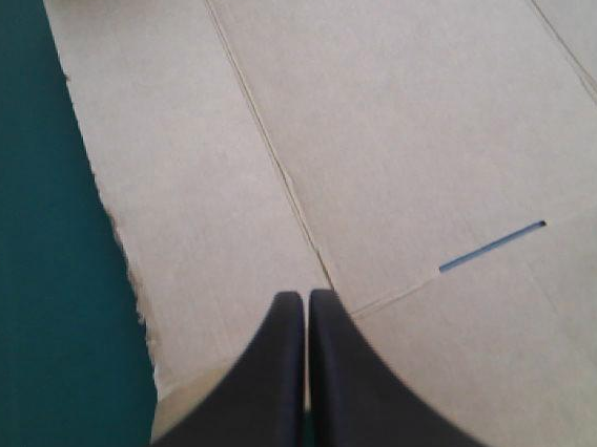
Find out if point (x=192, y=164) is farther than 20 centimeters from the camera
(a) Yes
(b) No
a
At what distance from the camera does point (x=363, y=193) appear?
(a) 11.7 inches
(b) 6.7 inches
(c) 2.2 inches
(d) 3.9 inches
a
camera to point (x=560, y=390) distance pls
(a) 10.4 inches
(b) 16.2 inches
a
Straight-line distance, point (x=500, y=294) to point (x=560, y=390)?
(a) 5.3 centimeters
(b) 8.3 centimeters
a
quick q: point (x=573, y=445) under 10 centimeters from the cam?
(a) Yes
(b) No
b
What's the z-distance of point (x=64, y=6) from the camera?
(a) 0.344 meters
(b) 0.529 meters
a
